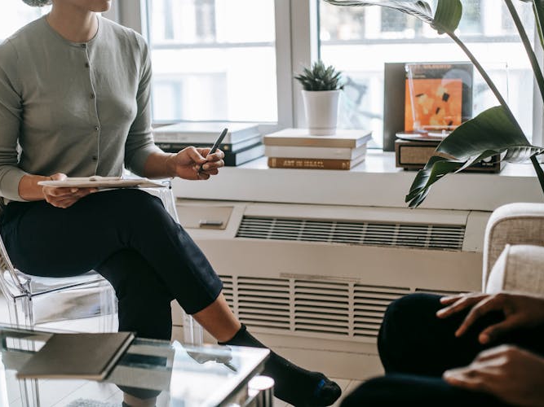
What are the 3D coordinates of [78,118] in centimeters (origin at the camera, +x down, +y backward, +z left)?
(-22, -203, 49)

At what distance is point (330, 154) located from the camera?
249 cm

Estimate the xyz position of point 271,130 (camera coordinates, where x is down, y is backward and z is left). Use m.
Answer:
(-0.26, -2.92, 0.00)

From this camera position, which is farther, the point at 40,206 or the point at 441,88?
the point at 441,88

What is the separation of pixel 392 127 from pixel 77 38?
111 centimetres

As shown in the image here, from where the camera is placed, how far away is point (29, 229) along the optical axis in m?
1.94

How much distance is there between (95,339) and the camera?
1.51 metres

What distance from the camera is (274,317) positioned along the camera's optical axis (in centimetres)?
249

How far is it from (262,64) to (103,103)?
0.95 meters

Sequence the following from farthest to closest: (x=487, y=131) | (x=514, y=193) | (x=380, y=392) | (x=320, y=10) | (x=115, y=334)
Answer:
(x=320, y=10), (x=514, y=193), (x=487, y=131), (x=115, y=334), (x=380, y=392)

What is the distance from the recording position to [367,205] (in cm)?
245

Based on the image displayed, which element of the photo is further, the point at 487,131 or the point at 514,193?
the point at 514,193

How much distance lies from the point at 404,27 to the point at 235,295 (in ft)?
3.50

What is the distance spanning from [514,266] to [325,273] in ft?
3.05

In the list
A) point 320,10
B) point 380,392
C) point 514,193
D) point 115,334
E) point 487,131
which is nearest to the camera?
point 380,392

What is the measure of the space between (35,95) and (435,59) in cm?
136

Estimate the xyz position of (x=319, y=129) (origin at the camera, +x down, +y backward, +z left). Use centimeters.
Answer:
(-24, -257, -15)

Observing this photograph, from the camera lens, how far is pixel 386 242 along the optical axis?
233 cm

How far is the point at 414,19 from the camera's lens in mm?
2690

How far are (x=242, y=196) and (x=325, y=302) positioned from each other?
0.44 m

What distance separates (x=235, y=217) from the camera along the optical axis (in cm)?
252

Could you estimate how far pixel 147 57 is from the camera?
2249 mm
